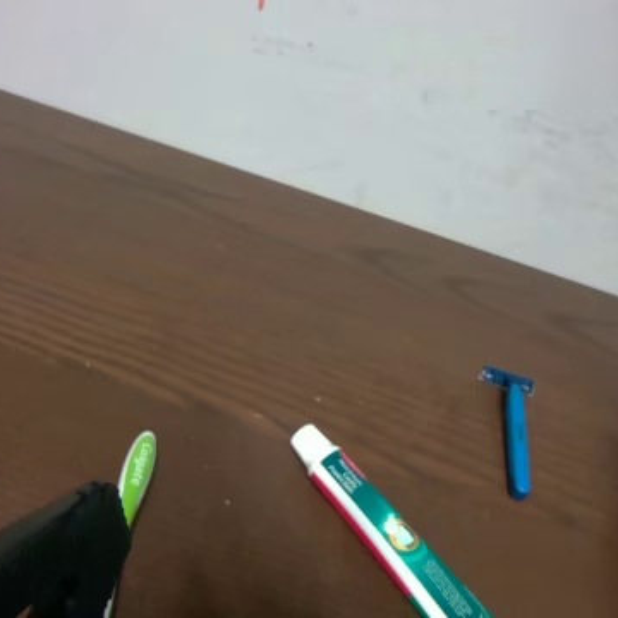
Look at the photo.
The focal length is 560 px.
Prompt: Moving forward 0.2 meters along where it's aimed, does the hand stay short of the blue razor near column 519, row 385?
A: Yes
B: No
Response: A

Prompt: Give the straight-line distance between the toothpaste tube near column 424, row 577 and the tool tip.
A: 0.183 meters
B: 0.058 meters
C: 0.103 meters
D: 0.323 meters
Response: A

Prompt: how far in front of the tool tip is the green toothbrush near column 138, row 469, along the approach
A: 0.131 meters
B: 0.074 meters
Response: A

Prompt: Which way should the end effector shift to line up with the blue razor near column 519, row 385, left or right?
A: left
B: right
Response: B

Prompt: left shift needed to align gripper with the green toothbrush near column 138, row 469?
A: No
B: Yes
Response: B

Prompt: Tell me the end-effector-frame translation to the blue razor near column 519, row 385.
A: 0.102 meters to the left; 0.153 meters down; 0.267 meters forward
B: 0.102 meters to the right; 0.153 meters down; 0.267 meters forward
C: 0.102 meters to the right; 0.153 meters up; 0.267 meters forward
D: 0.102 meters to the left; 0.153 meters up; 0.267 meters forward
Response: B

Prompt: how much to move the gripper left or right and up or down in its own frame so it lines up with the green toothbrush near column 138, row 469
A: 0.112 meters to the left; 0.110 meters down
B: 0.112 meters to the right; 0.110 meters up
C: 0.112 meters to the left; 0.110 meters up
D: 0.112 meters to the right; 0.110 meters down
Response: A

